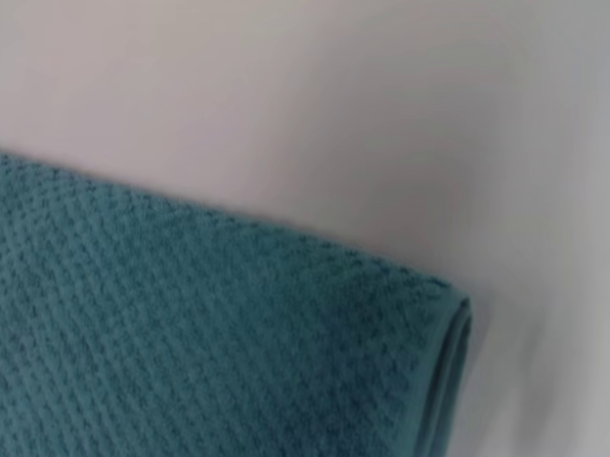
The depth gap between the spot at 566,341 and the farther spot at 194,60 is 0.037 m.
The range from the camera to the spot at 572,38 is 0.250 m.
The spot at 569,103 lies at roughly 0.248 m from the camera.
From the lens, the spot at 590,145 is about 0.246 m away.
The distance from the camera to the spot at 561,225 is 0.245 m.
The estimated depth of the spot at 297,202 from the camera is 0.262 m.
